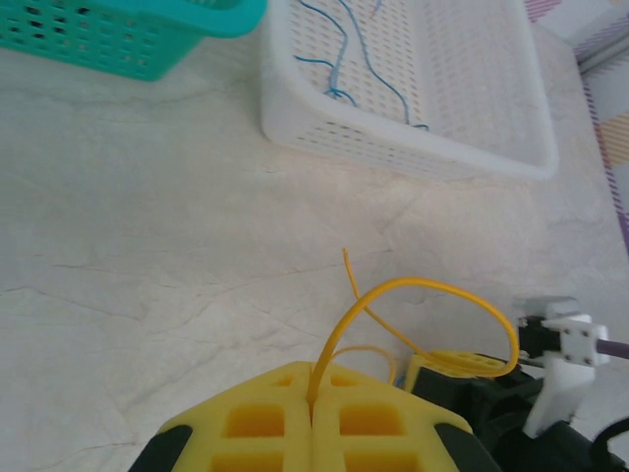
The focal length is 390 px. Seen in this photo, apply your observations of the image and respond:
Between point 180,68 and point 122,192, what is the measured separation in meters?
0.11

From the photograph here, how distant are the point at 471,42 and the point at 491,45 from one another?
2.4 centimetres

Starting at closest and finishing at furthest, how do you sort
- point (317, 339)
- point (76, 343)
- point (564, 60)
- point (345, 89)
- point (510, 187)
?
point (76, 343) → point (317, 339) → point (345, 89) → point (510, 187) → point (564, 60)

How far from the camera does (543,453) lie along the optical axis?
0.22 m

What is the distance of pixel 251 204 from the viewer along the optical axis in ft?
0.94

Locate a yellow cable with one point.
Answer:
(432, 285)

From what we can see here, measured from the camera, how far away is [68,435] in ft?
0.65

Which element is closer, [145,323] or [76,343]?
[76,343]

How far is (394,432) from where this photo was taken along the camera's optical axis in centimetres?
6.9

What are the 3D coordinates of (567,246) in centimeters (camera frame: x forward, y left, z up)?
(49.9, -33.7, -1.2)

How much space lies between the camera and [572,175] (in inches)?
21.93

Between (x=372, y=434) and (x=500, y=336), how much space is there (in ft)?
1.21

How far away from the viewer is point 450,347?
34.8cm

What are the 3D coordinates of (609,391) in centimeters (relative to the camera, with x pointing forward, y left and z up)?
(45.9, -36.2, -18.6)

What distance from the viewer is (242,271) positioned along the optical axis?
26.8 centimetres

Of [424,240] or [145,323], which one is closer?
[145,323]

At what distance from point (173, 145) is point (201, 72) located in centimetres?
6.8

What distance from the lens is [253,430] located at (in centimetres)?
7.3
